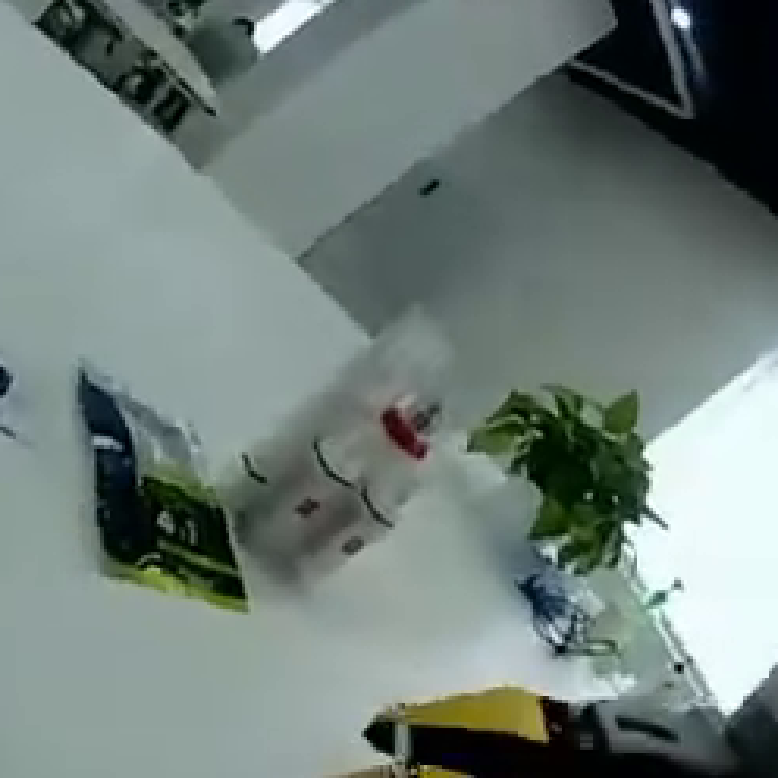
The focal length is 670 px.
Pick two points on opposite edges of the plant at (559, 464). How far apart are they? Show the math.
Actual span ~ 37.0 cm
Opposite edges: (548, 387), (576, 570)
Apparent span = sqrt((576 - 548)**2 + (570 - 387)**2) = 185 px
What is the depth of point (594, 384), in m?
2.757
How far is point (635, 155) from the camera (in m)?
3.049
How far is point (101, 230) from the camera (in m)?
0.545
